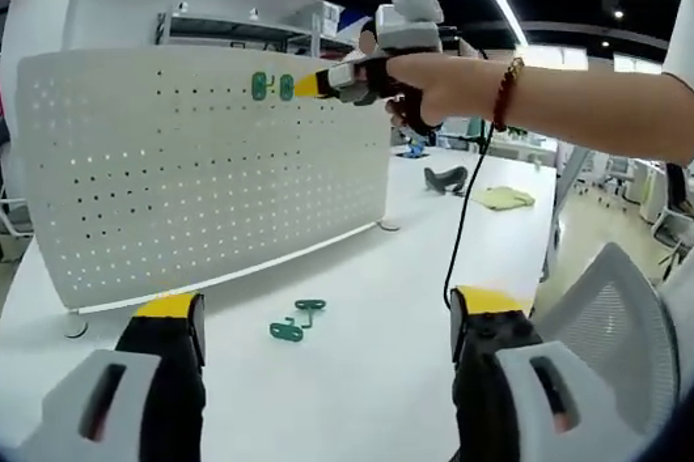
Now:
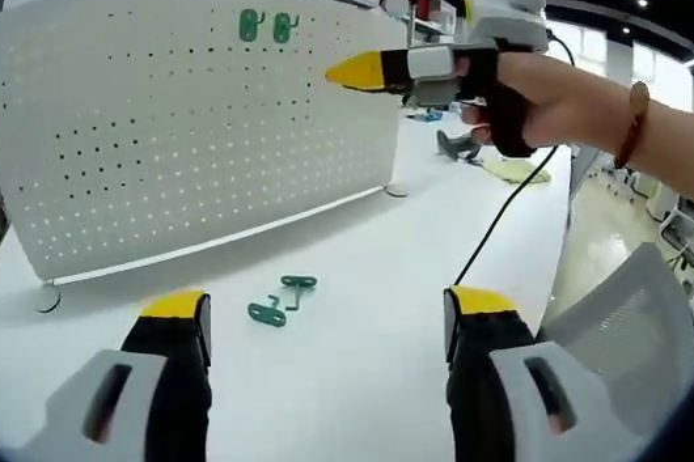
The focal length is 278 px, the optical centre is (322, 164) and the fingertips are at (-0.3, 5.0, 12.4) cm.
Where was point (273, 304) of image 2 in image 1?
[290, 323]
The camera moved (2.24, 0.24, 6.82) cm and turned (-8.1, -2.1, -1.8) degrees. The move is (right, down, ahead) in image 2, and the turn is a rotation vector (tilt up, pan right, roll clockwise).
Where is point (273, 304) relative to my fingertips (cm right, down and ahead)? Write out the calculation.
Match in image 1: (290, 323)
Lens distortion: too large to triangulate
Estimated depth ≈ 29.3 cm
Right of the camera ≈ -5.8 cm
Down from the camera ≈ 16.5 cm
From the fingertips = (right, down, depth) - fingertips = (-5.8, 16.5, 29.3) - (-0.3, 5.0, 12.4) = (-5.5, 11.5, 16.9) cm
Would the fingertips close on that exact spot? no
